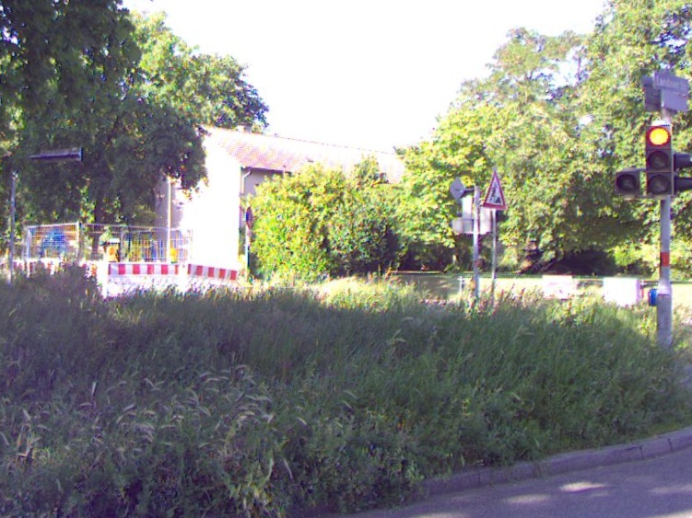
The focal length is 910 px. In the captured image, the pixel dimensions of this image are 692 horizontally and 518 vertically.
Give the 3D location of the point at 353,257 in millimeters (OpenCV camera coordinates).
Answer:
(205, -75, 47466)

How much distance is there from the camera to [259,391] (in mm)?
7121

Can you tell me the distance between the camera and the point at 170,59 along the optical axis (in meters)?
31.6

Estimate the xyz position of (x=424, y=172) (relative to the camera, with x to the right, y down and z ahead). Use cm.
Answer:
(330, -377, 4289)

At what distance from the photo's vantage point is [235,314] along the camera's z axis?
8.82 m

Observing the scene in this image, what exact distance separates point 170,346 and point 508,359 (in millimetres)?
2874

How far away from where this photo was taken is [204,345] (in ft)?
26.6

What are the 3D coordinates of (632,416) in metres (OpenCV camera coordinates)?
(2.36, 1.29, 8.57)

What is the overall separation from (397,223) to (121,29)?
36.8 metres

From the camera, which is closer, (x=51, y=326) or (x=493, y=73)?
(x=51, y=326)

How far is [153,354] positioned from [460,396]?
92.9 inches

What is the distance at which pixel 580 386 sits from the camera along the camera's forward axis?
8.19m

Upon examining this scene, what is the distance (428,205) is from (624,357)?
1328 inches

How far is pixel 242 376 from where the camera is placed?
7149 mm

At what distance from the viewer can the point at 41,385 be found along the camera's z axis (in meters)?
6.21

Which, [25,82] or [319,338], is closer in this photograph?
[25,82]

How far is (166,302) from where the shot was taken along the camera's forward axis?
921cm

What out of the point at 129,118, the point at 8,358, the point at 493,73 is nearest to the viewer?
the point at 8,358

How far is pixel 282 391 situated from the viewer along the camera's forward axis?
6.39 metres

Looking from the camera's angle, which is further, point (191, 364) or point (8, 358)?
point (191, 364)

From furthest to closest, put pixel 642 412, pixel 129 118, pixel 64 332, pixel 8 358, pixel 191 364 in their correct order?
pixel 129 118 → pixel 642 412 → pixel 64 332 → pixel 191 364 → pixel 8 358

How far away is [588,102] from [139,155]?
16402 mm

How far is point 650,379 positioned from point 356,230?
122 feet
